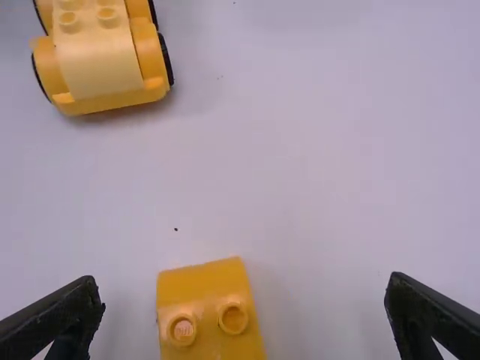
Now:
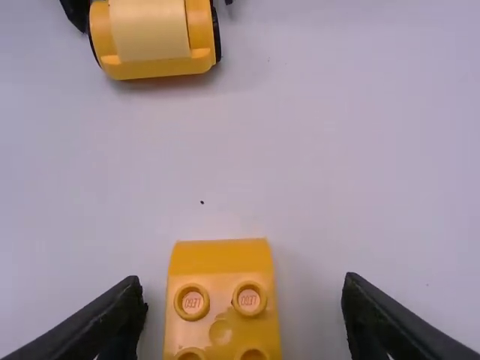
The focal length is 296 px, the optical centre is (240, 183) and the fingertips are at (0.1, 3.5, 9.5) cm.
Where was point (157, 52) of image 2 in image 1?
[110, 86]
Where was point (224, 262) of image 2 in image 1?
[206, 288]
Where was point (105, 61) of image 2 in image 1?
[57, 100]
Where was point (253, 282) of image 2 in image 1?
[234, 303]
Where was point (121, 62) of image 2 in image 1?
[73, 100]
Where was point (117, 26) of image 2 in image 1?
[66, 66]
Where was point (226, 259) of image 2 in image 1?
[208, 284]
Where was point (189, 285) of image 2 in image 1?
[179, 315]
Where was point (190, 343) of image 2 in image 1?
out of view
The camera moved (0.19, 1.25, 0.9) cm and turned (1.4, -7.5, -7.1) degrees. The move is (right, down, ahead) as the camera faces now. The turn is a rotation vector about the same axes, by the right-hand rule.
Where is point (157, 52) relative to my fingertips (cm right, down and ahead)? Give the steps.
Same point in image 1: (110, 86)
Lens distortion: small
Corrected for the turn = (110, 86) rotated by (-1.4, 7.5, 7.1) degrees = (166, 86)
Disparity in y = 86 - 52 = 34 px
Pixels from centre = 86 - 183 = -97 px
Depth = (focal length * move down - pixels from centre * move ahead) / disparity = (296 * 1.25 - (-97) * 0.9) / 34 = (370 - (-87.3)) / 34 = 457.3 / 34 = 13.5 cm
Right of the camera = (x - centre x) * depth / focal length = (157 - 240) * 13.5 / 296 = -3.8 cm
Down from the camera = (y - centre y) * depth / focal length = (52 - 183) * 13.5 / 296 = -6.0 cm
From the fingertips = (right, down, depth) - fingertips = (-3.8, -6.0, 13.5) - (0.1, 3.5, 9.5) = (-3.9, -9.5, 4.0) cm
Is that point where the fingertips would close? no
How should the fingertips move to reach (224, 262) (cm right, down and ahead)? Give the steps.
Same point in image 1: (206, 288)
Lens distortion: small
Corrected for the turn = (206, 288) rotated by (-1.4, 7.5, 7.1) degrees = (232, 293)
Disparity in y = 293 - 262 = 31 px
Pixels from centre = 293 - 183 = 110 px
Depth = (focal length * move down - pixels from centre * move ahead) / disparity = (296 * 1.25 - 110 * 0.9) / 31 = (370 - 99) / 31 = 271 / 31 = 8.7 cm
Right of the camera = (x - centre x) * depth / focal length = (224 - 240) * 8.7 / 296 = -0.5 cm
Down from the camera = (y - centre y) * depth / focal length = (262 - 183) * 8.7 / 296 = 2.3 cm
From the fingertips = (right, down, depth) - fingertips = (-0.5, 2.3, 8.7) - (0.1, 3.5, 9.5) = (-0.6, -1.2, -0.8) cm
Is that point where the fingertips would close? maybe
